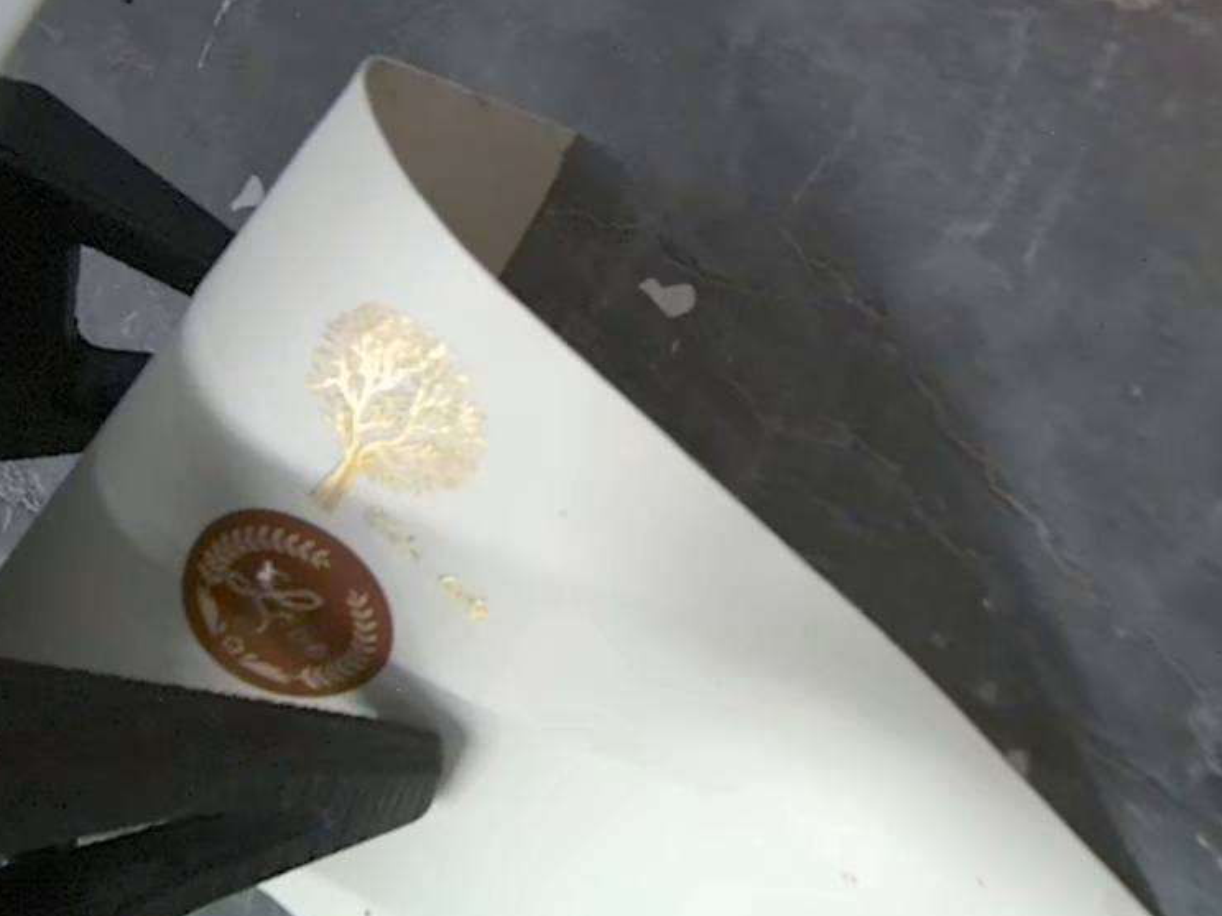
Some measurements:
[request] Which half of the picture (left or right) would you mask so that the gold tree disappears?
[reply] left
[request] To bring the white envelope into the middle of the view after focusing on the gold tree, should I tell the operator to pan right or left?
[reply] right
